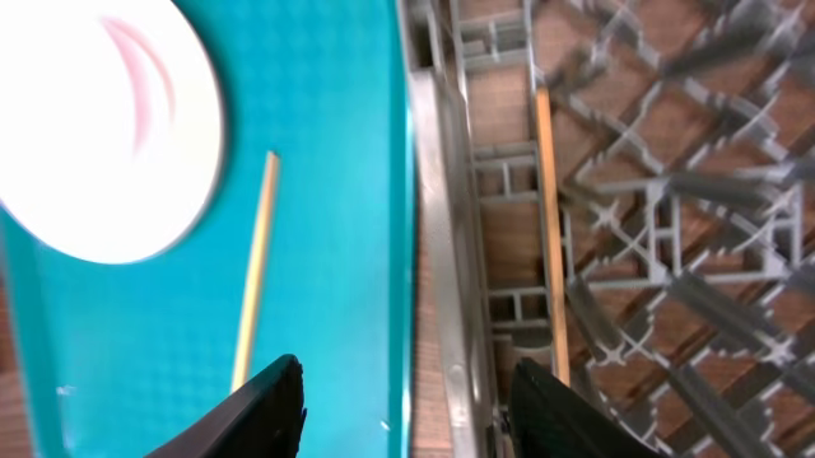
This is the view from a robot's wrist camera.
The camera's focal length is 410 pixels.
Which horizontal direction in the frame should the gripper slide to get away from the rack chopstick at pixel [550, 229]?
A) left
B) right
A
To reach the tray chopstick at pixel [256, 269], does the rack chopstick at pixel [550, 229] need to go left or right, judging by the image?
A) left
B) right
A
